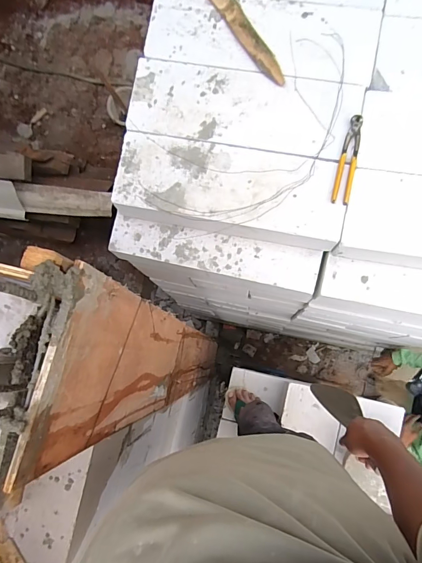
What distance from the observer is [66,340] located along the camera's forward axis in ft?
1.251

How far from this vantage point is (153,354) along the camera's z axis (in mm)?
753

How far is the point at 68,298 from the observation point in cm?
37.1

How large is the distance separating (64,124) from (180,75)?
186.9 centimetres

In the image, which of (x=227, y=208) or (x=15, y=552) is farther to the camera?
(x=227, y=208)

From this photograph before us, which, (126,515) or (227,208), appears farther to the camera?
(227,208)

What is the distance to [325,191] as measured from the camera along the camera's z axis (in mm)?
938

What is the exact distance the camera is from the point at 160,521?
29.0 centimetres

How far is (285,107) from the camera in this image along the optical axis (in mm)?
992

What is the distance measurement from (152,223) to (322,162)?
0.477 metres

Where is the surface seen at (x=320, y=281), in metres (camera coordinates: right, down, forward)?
(0.300, 0.009, 1.002)

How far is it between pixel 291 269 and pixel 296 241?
0.092 m

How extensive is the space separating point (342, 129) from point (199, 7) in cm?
50.2

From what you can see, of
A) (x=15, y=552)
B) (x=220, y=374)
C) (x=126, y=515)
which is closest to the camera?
(x=126, y=515)

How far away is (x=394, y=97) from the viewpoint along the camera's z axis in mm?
968

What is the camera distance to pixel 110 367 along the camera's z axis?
533 mm

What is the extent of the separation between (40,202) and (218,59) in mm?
1385

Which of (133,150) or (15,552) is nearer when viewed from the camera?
(15,552)

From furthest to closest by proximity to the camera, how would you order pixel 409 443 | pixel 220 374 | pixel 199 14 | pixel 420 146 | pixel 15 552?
pixel 220 374
pixel 409 443
pixel 199 14
pixel 420 146
pixel 15 552

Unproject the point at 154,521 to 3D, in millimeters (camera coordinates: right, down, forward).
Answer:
(-50, 213, 293)

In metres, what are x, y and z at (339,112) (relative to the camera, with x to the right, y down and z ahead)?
(0.315, -0.404, 0.963)

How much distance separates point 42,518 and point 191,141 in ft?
2.950

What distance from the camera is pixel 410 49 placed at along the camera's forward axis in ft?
3.250
